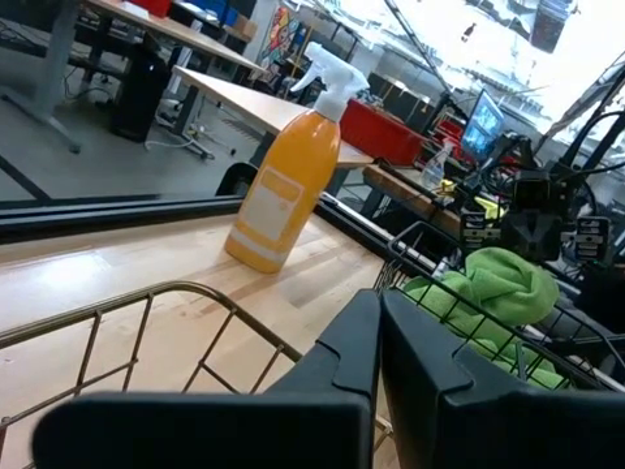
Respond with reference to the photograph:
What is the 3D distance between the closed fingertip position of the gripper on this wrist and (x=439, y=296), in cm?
35.7

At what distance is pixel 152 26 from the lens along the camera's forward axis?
108.89 inches

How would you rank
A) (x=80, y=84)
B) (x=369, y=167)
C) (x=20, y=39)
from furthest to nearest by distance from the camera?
1. (x=80, y=84)
2. (x=20, y=39)
3. (x=369, y=167)

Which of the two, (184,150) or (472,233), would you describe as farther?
(184,150)

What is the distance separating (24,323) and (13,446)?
9.5cm

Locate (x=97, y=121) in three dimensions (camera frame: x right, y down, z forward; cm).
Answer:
(-170.9, -89.8, 349.1)

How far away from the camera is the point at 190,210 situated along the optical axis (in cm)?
56.1

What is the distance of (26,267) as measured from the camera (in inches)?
13.69

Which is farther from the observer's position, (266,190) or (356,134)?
(356,134)

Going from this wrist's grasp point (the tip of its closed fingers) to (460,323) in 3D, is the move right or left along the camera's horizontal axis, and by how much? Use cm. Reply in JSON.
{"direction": "right", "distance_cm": 13.6}

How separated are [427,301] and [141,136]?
3.531 m

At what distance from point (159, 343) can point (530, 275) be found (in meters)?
0.389

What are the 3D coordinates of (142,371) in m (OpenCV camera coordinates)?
(-0.119, 0.097, 0.306)

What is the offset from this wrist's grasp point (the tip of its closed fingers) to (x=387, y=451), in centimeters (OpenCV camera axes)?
(4.4, 15.9, 23.3)

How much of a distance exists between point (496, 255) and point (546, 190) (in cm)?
12.8

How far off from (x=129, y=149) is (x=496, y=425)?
359.2 cm

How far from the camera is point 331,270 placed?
2.043 ft

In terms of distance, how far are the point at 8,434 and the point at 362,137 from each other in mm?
2190

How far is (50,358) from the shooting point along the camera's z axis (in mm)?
285

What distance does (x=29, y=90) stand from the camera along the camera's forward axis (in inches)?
128.29

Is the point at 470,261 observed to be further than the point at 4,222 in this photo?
Yes

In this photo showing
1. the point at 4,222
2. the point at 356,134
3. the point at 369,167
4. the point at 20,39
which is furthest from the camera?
the point at 20,39

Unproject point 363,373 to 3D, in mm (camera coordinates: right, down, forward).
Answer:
(8, 21, 63)

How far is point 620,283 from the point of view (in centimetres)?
178.7

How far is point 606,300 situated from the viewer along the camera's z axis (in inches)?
70.73

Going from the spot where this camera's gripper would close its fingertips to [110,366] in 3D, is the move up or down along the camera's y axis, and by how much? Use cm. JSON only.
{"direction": "down", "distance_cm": 7.1}

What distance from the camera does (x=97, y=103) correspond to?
384.3 cm
